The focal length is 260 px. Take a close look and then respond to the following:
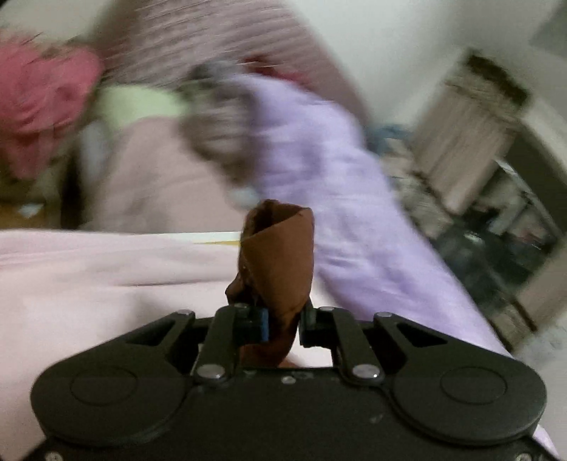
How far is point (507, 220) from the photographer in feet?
7.22

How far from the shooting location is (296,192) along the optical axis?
50.9 cm

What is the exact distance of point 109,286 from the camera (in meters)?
0.20

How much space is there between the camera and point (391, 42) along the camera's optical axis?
4.960 ft

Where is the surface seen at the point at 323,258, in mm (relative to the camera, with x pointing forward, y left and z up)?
(458, -60, -51)

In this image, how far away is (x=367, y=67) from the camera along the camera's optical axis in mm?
1637

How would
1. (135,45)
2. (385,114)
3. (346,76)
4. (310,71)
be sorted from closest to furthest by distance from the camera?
(135,45)
(310,71)
(346,76)
(385,114)

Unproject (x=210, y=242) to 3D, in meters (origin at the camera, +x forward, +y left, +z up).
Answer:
(0.325, 0.100, -0.017)

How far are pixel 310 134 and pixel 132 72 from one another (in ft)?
1.78

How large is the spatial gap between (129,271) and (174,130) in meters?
0.42

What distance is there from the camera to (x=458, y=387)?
0.147 ft

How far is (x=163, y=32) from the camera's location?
0.51 meters

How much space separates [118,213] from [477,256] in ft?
11.67

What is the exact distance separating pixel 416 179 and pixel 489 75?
4.945 ft

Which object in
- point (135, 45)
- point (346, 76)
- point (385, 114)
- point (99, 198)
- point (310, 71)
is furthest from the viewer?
point (385, 114)

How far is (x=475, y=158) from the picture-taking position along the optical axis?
6.168 ft

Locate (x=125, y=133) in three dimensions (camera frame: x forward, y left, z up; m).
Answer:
(0.467, 0.359, 0.211)

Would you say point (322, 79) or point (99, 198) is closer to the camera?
point (99, 198)

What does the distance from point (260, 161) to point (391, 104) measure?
2258mm

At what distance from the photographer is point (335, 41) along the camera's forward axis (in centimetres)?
132.0

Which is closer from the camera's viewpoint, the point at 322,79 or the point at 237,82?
the point at 237,82

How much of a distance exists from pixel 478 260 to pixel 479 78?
7.126ft

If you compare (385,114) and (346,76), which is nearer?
(346,76)
